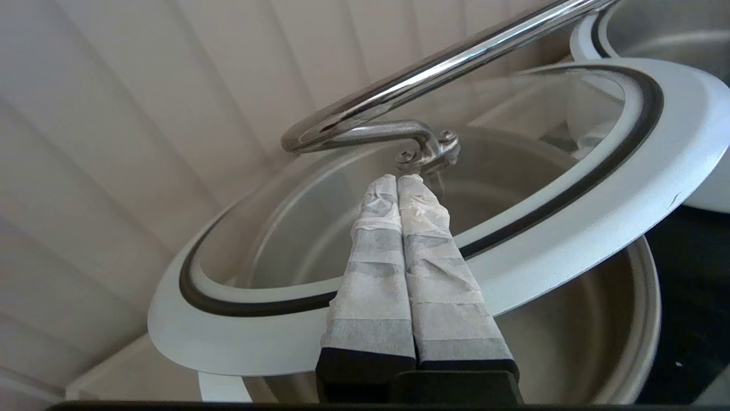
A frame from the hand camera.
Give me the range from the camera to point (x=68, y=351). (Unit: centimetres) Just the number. 42.5
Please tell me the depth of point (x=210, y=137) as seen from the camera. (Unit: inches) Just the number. 14.6
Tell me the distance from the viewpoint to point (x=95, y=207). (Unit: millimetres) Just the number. 349
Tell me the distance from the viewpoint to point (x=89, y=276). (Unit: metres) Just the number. 0.386
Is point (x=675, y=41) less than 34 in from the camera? Yes.
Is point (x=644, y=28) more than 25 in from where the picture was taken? No.
